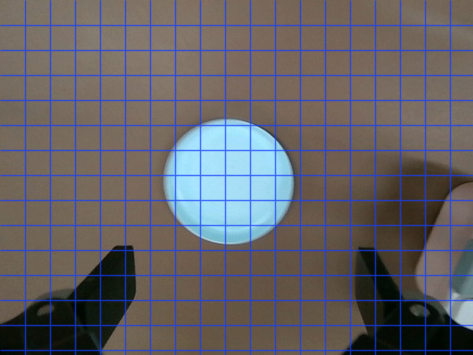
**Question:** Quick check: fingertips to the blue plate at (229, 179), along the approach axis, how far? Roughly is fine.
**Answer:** ~39 cm

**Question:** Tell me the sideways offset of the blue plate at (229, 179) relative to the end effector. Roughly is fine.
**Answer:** left by 5 cm

